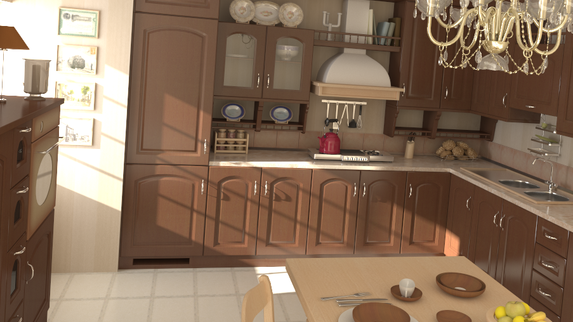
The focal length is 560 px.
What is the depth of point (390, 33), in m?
5.000
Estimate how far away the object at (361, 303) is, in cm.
214.9
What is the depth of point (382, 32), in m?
4.993
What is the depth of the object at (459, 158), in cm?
522.7
